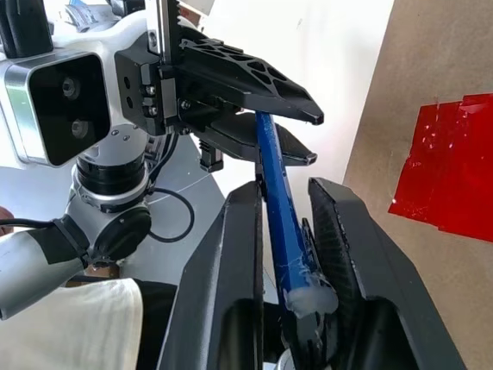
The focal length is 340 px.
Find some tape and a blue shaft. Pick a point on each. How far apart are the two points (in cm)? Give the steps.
Tape: pixel (482, 164), depth: about 11.2 cm
Blue shaft: pixel (271, 172), depth: about 10.1 cm
Offset in the image plane: about 7.0 cm
Depth offset = 11.2 - 10.1 = 1.1 cm
Total distance = sqrt(offset in the image plane^2 + depth offset^2) = sqrt(7.0^2 + 1.1^2) = 7.1 cm
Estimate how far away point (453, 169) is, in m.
0.120
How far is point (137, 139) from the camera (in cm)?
25.5
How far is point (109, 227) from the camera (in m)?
0.283
